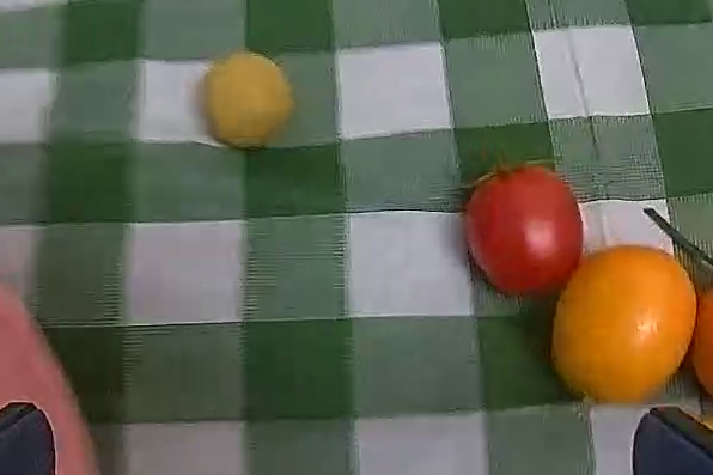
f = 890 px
(1) Which way would a fan aimed from the small yellow fruit at (x=245, y=99) at the yellow-orange citrus push the air, left or right as seen by the camera?
Solution: right
(2) Which way would a fan aimed from the small yellow fruit at (x=245, y=99) at the yellow-orange citrus push the air, left or right as seen by the camera?
Solution: right
(3) Zoomed in at the top of this image and scrolling down, which of the red tomato at (x=524, y=229) or the small yellow fruit at (x=245, y=99) comes into view first?
Solution: the small yellow fruit
